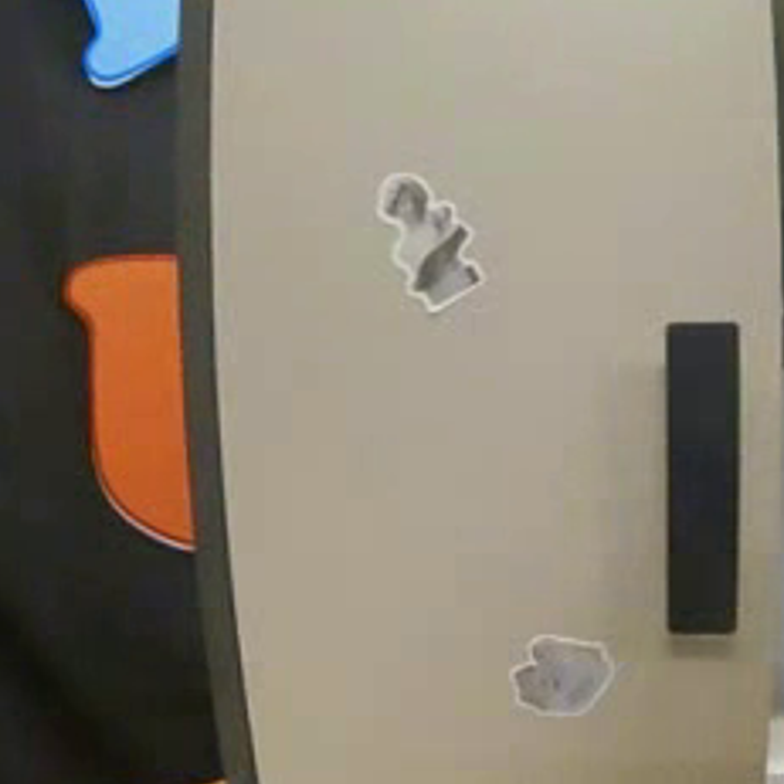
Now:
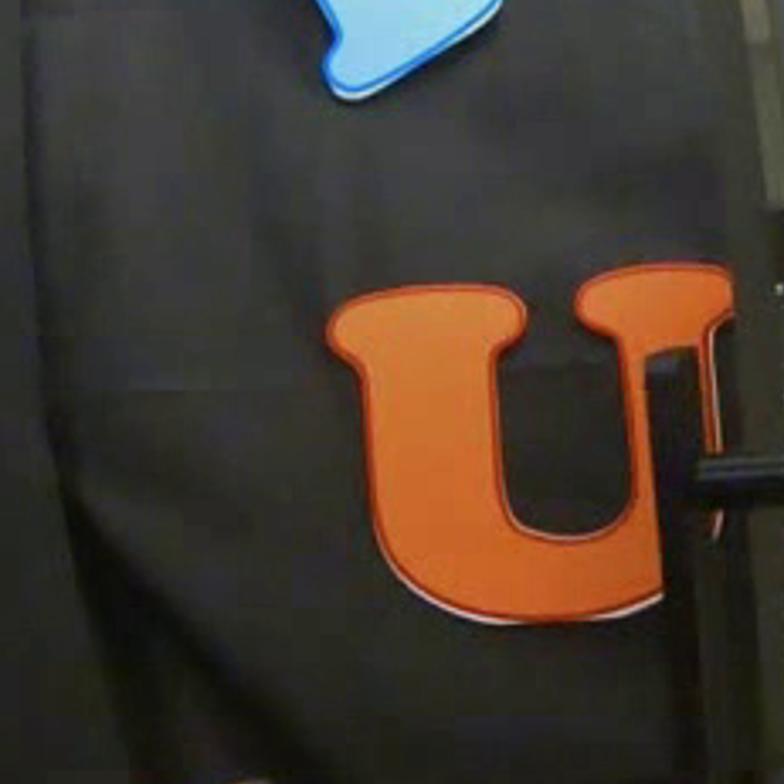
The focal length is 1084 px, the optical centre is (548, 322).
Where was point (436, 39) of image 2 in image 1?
[176, 39]
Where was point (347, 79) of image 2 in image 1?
[102, 70]
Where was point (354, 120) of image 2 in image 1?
[104, 105]
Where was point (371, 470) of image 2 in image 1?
[93, 410]
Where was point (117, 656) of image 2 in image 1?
out of view
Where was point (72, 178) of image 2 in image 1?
out of view
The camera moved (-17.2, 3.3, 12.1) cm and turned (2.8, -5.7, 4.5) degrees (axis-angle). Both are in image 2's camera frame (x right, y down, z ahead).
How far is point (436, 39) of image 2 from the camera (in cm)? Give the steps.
Same point in image 1: (176, 39)
Lens distortion: too large to triangulate
Depth by eye ≈ 82.3 cm
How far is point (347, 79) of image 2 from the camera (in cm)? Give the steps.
Same point in image 1: (102, 70)
Lens distortion: too large to triangulate
Depth by eye ≈ 82.6 cm
